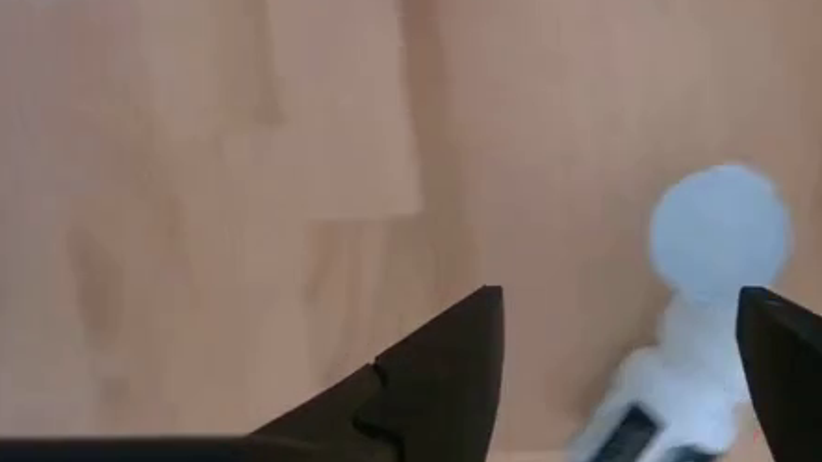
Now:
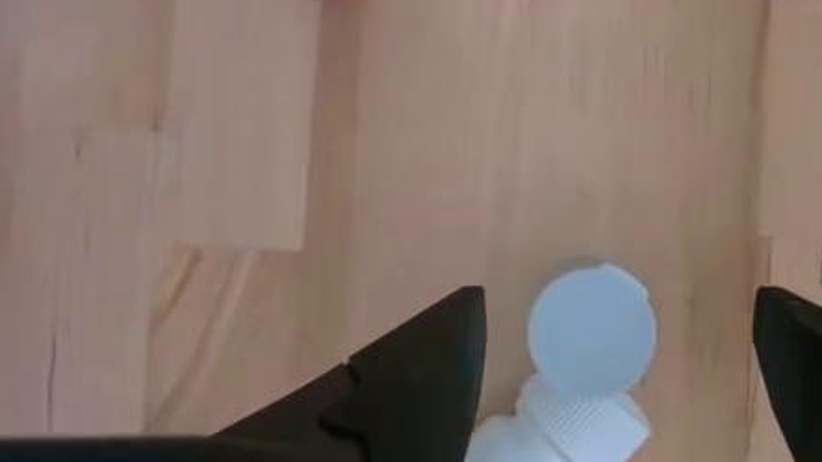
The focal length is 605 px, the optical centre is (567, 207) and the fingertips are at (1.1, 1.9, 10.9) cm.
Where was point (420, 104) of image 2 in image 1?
[506, 47]
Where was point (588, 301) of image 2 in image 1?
[711, 203]
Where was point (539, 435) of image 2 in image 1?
[690, 359]
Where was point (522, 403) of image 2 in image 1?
[665, 330]
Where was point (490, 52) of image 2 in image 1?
out of view
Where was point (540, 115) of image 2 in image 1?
[629, 32]
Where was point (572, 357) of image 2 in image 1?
[705, 265]
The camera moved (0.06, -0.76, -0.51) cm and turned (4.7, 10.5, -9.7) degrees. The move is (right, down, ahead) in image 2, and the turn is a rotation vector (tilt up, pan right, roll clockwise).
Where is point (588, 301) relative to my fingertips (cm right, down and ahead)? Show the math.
Match in image 1: (711, 203)
Lens distortion: small
Corrected for the turn = (711, 203) rotated by (-4.7, -10.5, 9.7) degrees = (593, 267)
Shift in y = 267 - 301 = -34 px
Pixels from centre = 267 - 207 = 60 px
Depth = (focal length * move down - pixels from centre * move ahead) / shift = (605 * (-0.76) - 60 * (-0.51)) / (-34) = (-459.8 - (-30.6)) / (-34) = -429.2 / (-34) = 12.6 cm
Right of the camera = (x - centre x) * depth / focal length = (588 - 567) * 12.6 / 605 = 0.4 cm
Down from the camera = (y - centre y) * depth / focal length = (301 - 207) * 12.6 / 605 = 2.0 cm
Offset = (right, down, depth) - fingertips = (0.4, 2.0, 12.6) - (1.1, 1.9, 10.9) = (-0.7, 0.1, 1.7) cm
Between the fingers? no
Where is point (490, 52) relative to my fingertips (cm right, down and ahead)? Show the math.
Match in image 1: out of view, so can't triangulate
Depth by eye: about 18.5 cm
Right of the camera = (x - centre x) * depth / focal length = (490 - 567) * 18.5 / 605 = -2.4 cm
Down from the camera = (y - centre y) * depth / focal length = (52 - 207) * 18.5 / 605 = -4.7 cm
Offset = (right, down, depth) - fingertips = (-2.4, -4.7, 18.5) - (1.1, 1.9, 10.9) = (-3.5, -6.6, 7.6) cm
Between the fingers? no
